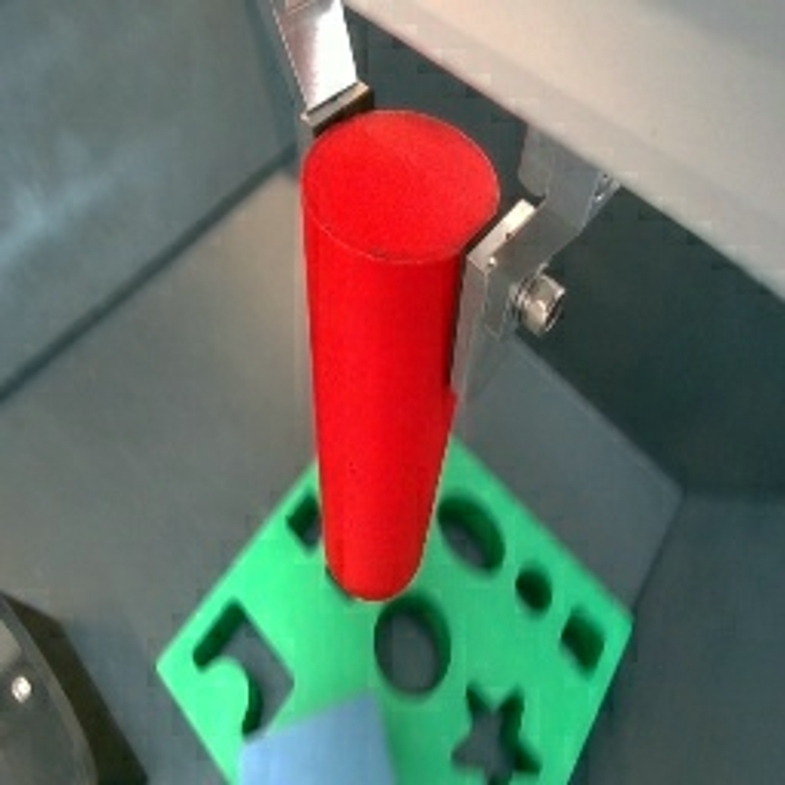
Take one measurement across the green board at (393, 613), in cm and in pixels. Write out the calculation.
Physical size ≈ 29.8 cm
Edges: (194, 613), (627, 613)
Size in the image = 627 − 194 = 433 px
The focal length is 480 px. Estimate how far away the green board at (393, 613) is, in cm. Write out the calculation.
Distance = focal length × physical size / size in the image = 480 × 29.8 / 433 = 33.0 cm
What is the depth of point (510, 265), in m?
0.108
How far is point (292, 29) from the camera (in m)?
0.126
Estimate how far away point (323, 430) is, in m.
0.167
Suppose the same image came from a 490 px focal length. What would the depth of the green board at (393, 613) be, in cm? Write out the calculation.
Distance = focal length × physical size / size in the image = 490 × 29.8 / 433 = 33.7 cm
